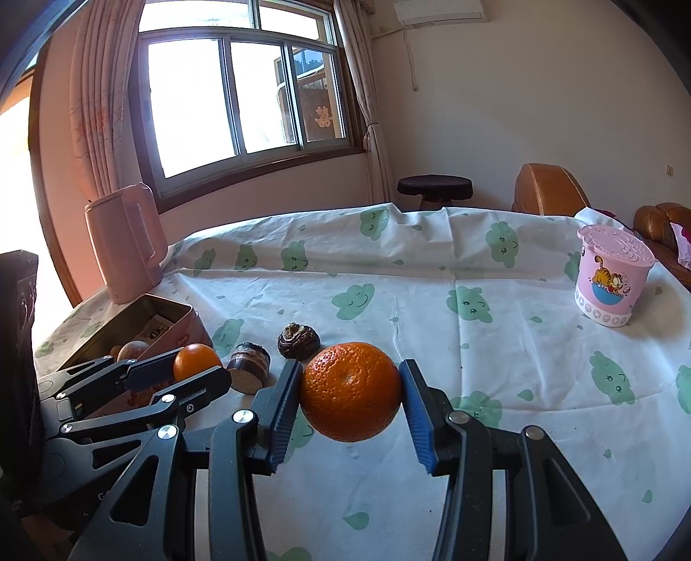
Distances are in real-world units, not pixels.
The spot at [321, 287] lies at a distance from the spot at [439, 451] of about 11 inches.
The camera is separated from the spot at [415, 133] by 80 inches.
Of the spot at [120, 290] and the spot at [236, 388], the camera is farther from the spot at [120, 290].
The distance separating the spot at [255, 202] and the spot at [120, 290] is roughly 46 inches.
